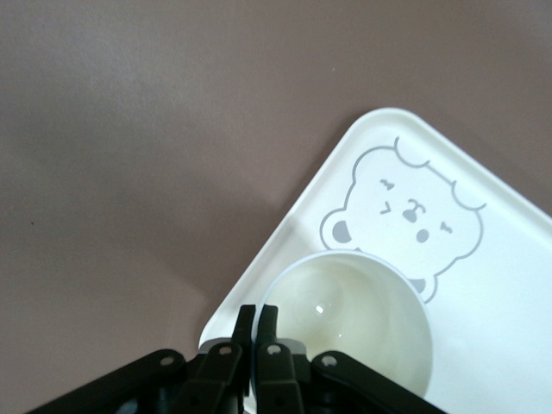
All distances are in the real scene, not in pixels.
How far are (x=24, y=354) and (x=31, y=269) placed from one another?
0.058 meters

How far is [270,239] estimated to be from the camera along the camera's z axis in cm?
22.0

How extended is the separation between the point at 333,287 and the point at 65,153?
0.645ft

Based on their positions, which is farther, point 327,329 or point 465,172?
point 465,172

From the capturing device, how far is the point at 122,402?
94mm

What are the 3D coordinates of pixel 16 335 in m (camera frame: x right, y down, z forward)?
(-0.176, 0.084, 0.223)

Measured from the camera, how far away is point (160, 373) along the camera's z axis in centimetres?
10.6

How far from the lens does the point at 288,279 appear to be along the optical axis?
204 mm

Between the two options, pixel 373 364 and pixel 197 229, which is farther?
pixel 197 229

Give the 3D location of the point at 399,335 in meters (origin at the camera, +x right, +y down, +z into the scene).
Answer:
(0.059, 0.061, 0.161)

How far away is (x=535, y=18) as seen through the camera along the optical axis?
23.0cm

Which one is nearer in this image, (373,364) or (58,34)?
(373,364)

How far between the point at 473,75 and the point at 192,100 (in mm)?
194

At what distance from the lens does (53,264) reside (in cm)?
22.3

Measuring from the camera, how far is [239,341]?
0.422 ft

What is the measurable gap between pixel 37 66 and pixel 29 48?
13mm

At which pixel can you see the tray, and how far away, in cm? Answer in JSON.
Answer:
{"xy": [509, 336], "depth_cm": 23.0}

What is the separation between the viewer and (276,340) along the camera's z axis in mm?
131
